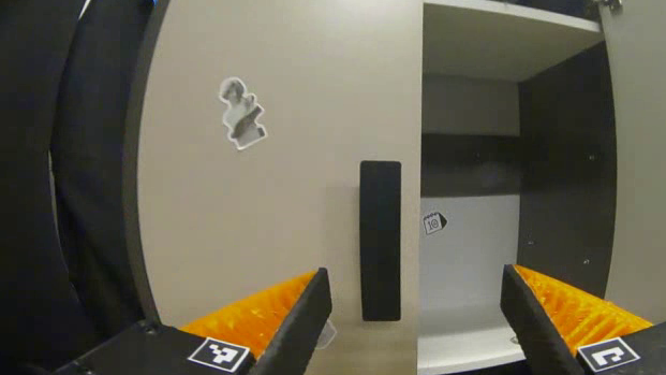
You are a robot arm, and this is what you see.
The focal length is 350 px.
Prompt: Which is closer to where the photo was taken from, the shelves @ 493,32 or the black vertical handle @ 380,241?
Response: the black vertical handle

Prompt: Tell me if pixel 553,101 is beyond 60 centimetres from the camera.
Response: nope

Prompt: Tell me the distance between the shelves @ 493,32 and the black vertical handle @ 380,241.
Response: 27.6 centimetres

Prompt: How far off is pixel 661,198 from whoever took this picture?
Response: 20.5 centimetres

Prompt: distance camera pixel 631,276
Response: 24.3 centimetres

